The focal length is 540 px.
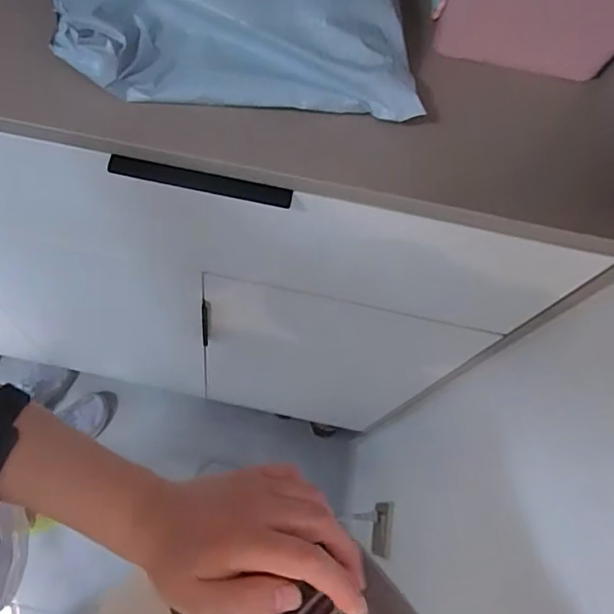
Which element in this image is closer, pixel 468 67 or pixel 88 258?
pixel 468 67

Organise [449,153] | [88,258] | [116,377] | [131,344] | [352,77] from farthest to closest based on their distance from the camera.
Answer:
[116,377] > [131,344] > [88,258] > [449,153] > [352,77]

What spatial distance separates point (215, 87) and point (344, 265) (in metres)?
0.209

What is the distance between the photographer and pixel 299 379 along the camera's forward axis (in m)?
0.882

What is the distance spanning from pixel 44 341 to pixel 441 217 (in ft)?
2.382

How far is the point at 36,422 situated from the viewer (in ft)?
1.104

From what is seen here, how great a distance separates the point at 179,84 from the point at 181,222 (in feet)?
0.413

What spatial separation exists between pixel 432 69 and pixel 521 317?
0.267 meters

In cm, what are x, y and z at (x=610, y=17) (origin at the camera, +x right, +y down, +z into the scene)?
(23.5, -22.7, 43.2)

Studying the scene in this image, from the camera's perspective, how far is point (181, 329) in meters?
0.798

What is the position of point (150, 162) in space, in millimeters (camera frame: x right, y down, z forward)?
(-126, -116, 415)

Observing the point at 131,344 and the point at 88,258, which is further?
the point at 131,344

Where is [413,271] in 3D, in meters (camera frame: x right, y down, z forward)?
(0.100, -0.036, 0.529)

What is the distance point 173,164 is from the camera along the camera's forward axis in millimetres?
413

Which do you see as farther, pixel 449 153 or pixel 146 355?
pixel 146 355

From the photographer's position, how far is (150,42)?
0.412m

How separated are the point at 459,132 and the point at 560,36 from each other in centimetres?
11.4

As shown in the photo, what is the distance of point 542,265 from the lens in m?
0.488

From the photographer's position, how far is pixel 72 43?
37.8cm

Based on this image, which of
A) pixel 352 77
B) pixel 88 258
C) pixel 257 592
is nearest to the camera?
pixel 257 592

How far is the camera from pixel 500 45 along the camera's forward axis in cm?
47.4

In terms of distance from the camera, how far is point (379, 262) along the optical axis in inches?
20.66
